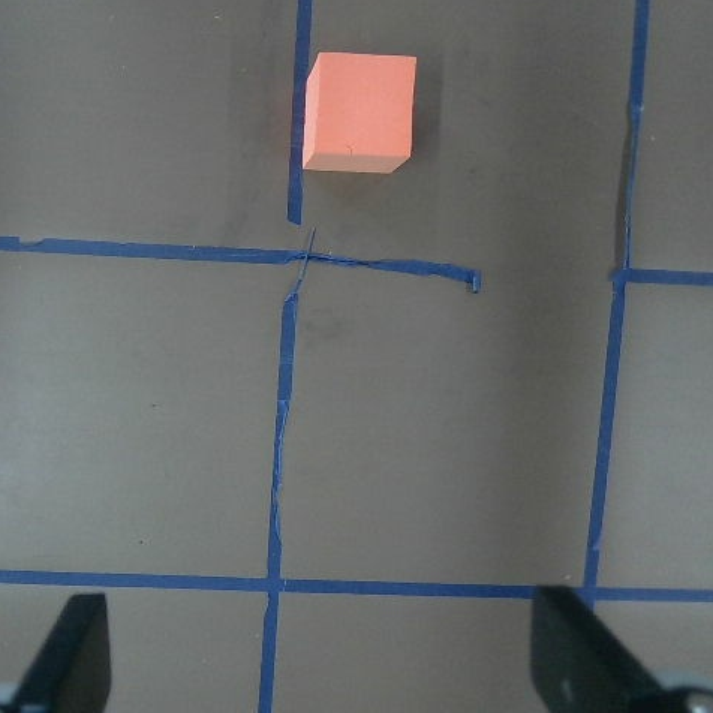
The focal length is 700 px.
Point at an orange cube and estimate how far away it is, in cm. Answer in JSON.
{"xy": [358, 120], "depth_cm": 42.5}
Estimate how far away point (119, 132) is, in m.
0.478
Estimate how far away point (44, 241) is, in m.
0.483
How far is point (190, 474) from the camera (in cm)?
50.3
